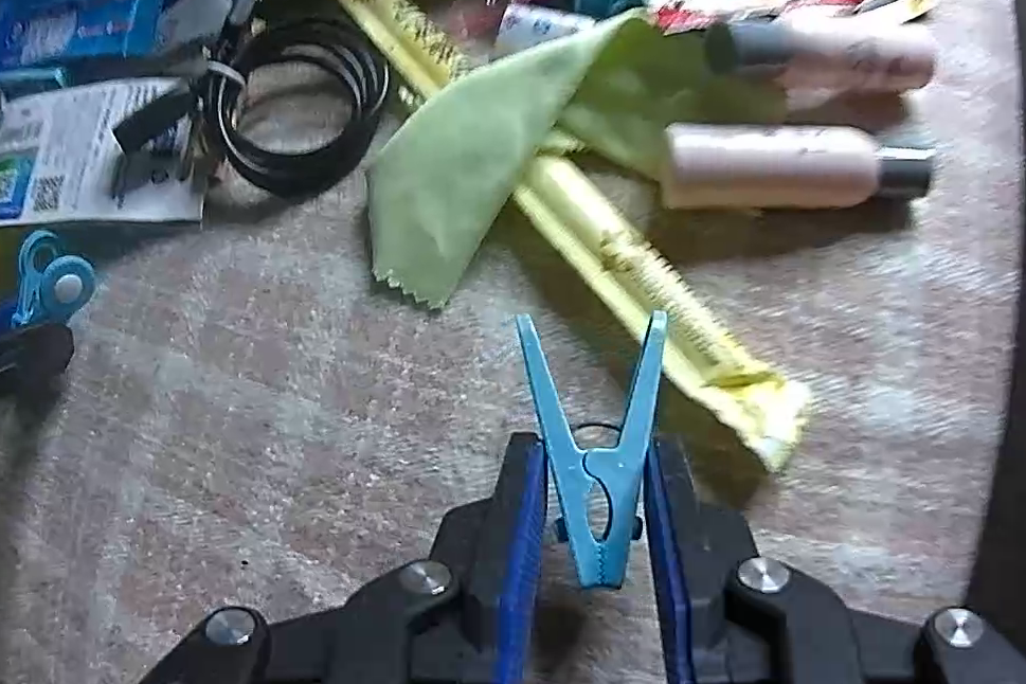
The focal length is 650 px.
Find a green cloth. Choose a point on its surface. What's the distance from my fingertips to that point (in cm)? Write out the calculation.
Where the fingertips would meet: pixel (599, 467), depth ≈ 12.9 cm
Green cloth: pixel (618, 82), depth ≈ 15.5 cm
Forward = object depth − fingertip depth = 15.5 − 12.9 = 2.6 cm
Right of the fingertips ≈ 0.5 cm
Down from the fingertips ≈ -8.7 cm
Straight-line distance = √(forward² + right² + down²) = √(2.6² + 0.5² + (-8.7)²) = 9.1 cm
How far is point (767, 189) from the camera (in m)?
0.145
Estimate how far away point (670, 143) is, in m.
0.143
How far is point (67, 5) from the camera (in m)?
0.169
